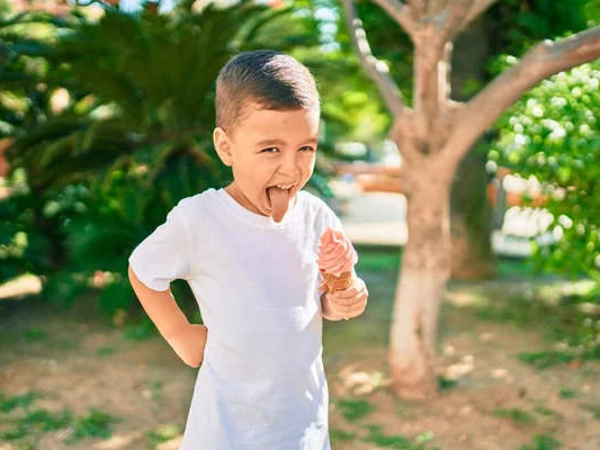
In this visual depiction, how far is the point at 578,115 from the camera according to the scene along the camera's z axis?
3.99m

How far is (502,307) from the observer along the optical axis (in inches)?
236

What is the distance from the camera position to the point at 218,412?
5.07 ft

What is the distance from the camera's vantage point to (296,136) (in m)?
1.51

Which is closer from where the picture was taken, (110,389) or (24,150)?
(110,389)

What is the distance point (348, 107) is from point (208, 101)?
4.62m

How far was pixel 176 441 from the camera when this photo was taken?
136 inches

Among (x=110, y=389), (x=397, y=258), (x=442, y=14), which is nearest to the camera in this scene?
(x=442, y=14)

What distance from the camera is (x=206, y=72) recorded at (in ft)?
17.1

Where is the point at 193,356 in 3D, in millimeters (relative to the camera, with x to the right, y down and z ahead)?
(-284, 348, 1702)

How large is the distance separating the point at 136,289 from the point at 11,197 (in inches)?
195

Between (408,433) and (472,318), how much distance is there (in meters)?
2.34

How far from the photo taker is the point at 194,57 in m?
5.23

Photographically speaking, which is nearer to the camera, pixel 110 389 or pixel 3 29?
pixel 110 389

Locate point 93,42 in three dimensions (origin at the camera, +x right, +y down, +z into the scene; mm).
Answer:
(-1708, -1518, 5340)

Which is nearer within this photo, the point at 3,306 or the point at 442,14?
the point at 442,14

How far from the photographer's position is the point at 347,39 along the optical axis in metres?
6.82

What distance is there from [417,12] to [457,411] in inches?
91.7

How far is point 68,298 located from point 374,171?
73.4ft

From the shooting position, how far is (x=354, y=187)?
23.0m

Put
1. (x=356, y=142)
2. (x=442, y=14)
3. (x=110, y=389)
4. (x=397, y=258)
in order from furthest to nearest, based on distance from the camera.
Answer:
(x=356, y=142) → (x=397, y=258) → (x=110, y=389) → (x=442, y=14)

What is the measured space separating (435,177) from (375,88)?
3.79 m

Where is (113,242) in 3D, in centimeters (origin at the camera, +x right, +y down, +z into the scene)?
(-153, 14, 527)
